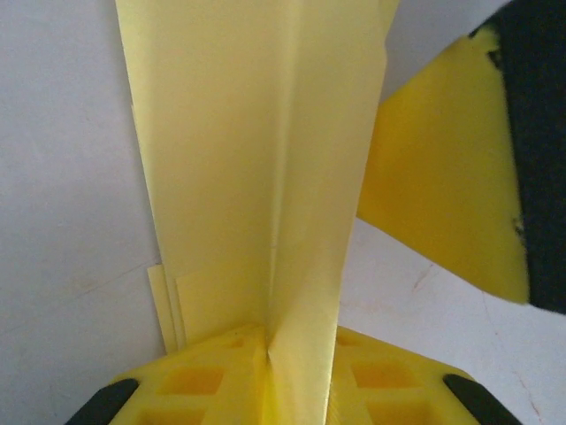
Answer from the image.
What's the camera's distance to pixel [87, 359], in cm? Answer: 7.5
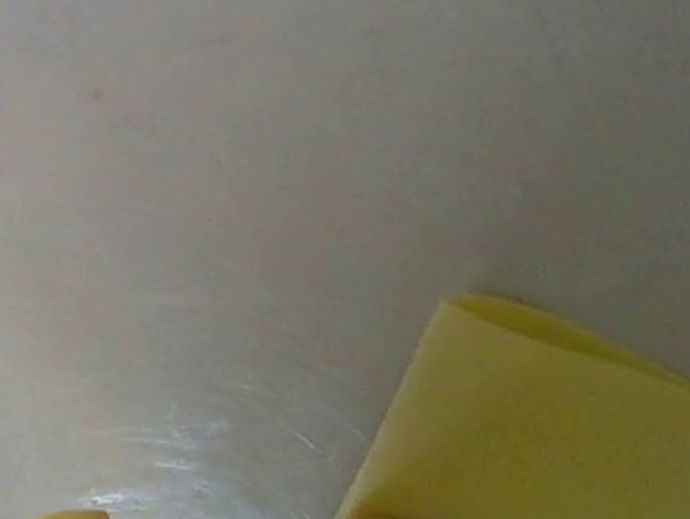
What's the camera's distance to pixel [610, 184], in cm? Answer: 6.2
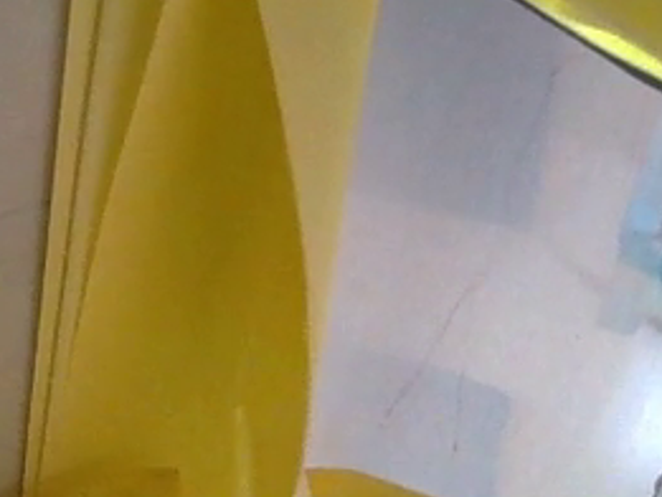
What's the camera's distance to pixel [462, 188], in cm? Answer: 17.2
